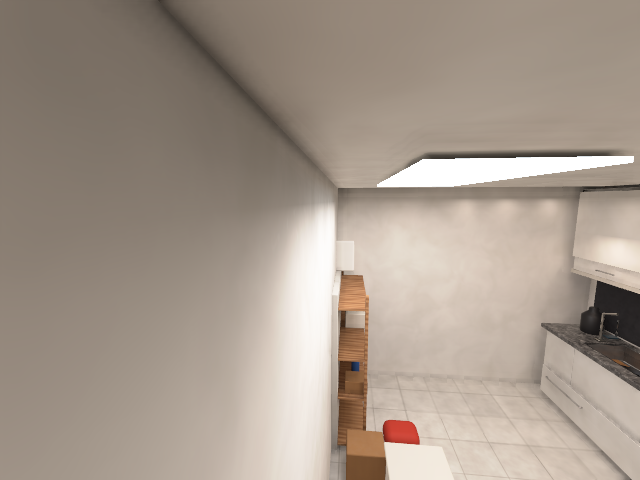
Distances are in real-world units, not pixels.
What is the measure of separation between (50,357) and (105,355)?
0.117 ft

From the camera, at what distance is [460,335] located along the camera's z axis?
12.716 ft

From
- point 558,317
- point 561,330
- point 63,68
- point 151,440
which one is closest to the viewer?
point 63,68

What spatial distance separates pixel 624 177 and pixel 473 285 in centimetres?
200.2

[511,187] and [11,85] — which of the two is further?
[511,187]

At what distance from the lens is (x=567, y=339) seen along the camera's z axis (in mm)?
3206

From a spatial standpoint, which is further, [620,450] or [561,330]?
[561,330]

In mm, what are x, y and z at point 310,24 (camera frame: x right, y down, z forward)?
(-9, -194, 257)

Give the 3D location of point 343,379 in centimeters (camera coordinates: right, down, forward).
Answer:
(25.0, 148.2, 303.8)

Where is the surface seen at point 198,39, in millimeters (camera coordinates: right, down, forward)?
(-119, -197, 280)

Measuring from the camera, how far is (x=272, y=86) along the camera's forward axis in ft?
1.301

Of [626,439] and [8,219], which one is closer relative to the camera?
[8,219]

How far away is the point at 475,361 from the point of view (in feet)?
12.810

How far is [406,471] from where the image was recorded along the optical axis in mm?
2060

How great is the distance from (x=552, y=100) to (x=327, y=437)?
2.583 meters

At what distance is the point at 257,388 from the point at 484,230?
3.884 metres

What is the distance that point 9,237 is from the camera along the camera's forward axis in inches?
5.06

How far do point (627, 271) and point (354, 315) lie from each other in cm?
274.8

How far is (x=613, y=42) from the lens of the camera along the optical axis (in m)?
0.288

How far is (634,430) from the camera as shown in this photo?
98.21 inches

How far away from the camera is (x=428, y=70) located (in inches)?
13.73

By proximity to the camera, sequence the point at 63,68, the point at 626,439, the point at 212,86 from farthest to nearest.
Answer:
the point at 626,439
the point at 212,86
the point at 63,68

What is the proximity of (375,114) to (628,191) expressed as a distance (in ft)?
12.107
